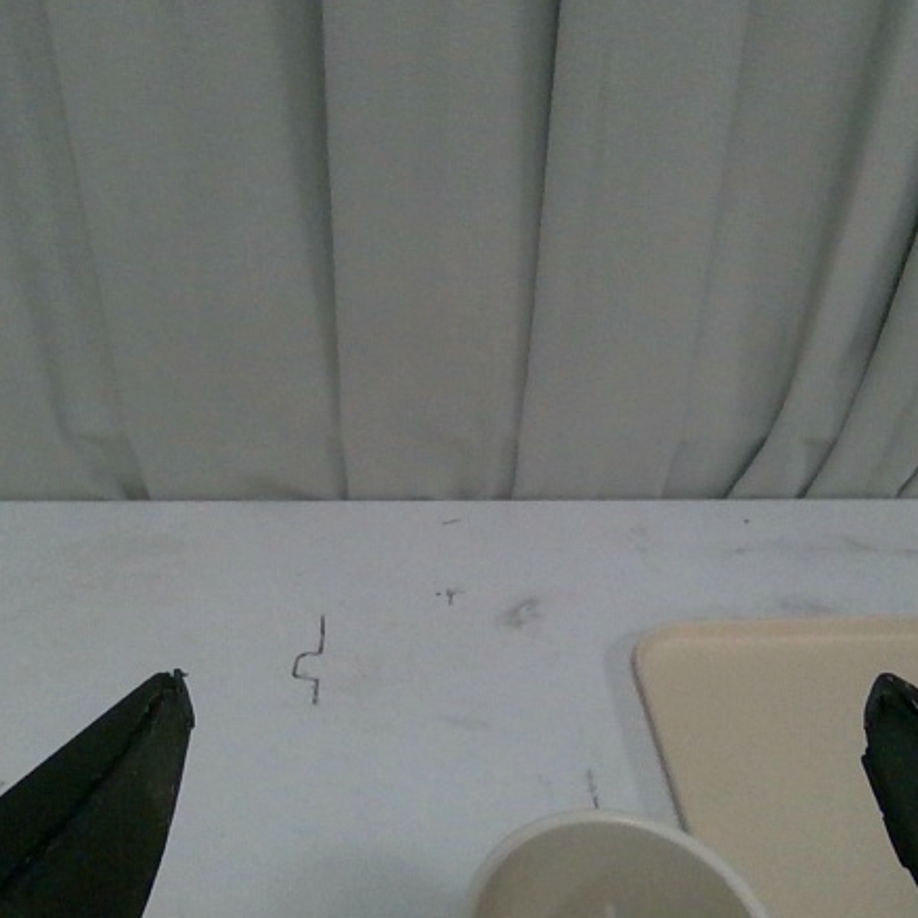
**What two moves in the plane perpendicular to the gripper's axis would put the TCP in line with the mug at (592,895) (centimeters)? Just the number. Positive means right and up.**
(+4.8, -20.8)

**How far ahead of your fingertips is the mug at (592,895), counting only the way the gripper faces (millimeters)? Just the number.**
109

